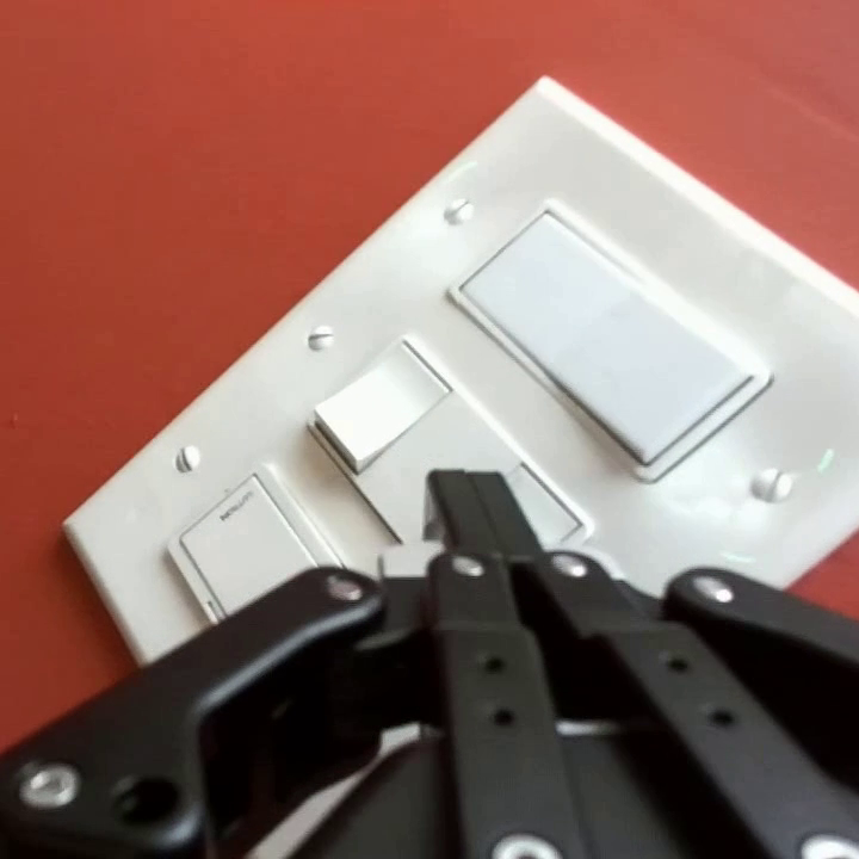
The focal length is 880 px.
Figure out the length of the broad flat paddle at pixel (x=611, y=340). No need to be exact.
around 6 centimetres

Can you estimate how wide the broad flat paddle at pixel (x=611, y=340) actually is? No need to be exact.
around 3 centimetres

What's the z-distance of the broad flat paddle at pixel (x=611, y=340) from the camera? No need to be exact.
around 19 centimetres

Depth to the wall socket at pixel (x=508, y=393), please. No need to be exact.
around 19 centimetres

